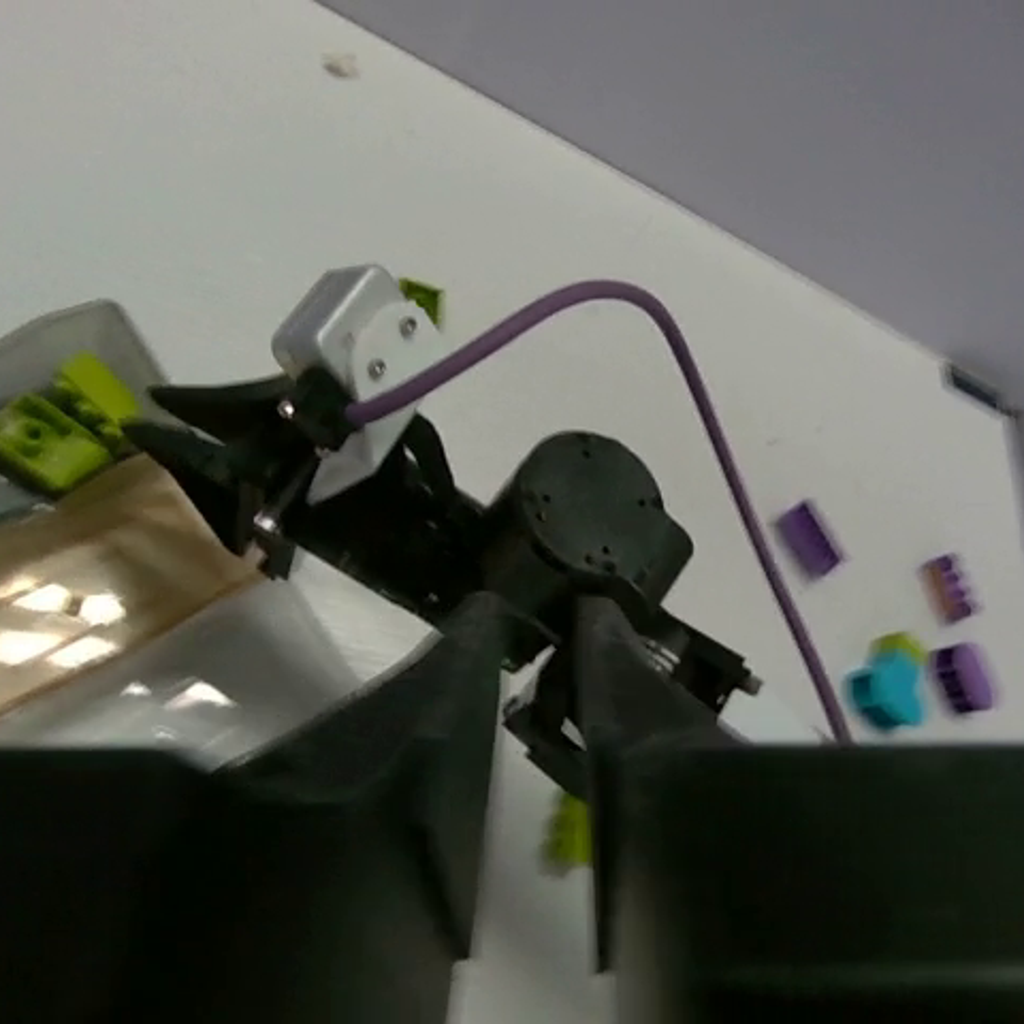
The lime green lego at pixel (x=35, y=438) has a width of 51 millimetres.
